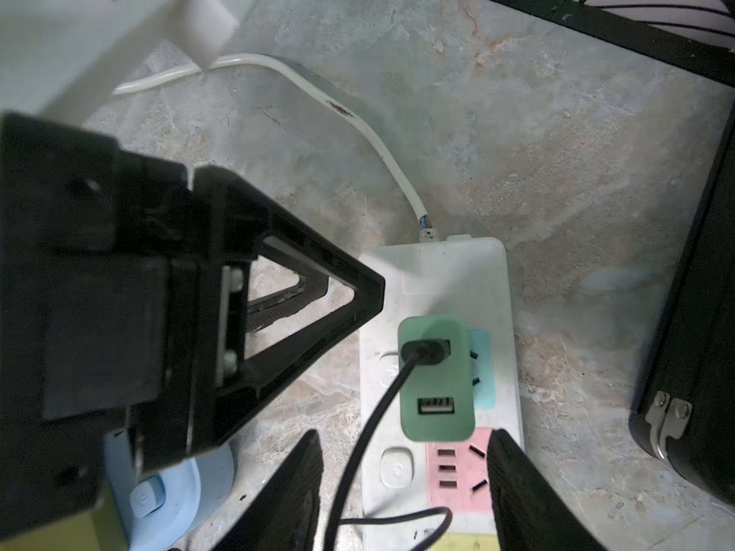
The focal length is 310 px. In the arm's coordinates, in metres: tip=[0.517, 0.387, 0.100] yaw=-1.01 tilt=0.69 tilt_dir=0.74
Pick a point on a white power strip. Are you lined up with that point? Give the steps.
White power strip: at (448, 276)
Where the gripper would land if lowered straight down: (404, 440)
Gap right in the image ~ 0.016 m
Gap up in the image ~ 0.061 m
Image right, in the arm's axes = (cos(yaw), sin(yaw)) = (cos(-1.01), sin(-1.01)) = (0.532, -0.847)
Image up, in the arm's axes = (-sin(yaw), cos(yaw)) = (0.847, 0.532)
Move = gap right * image right + gap up * image up = 0.016 * (0.532, -0.847) + 0.061 * (0.847, 0.532) = (0.060, 0.019) m
Target = tip + move = (0.517, 0.387) + (0.060, 0.019) = (0.577, 0.406) m
Length of the move = sqrt(0.060**2 + 0.019**2) = 0.063 m
Lined up (within 0.02 m)? 0.063 >= 0.02, so no
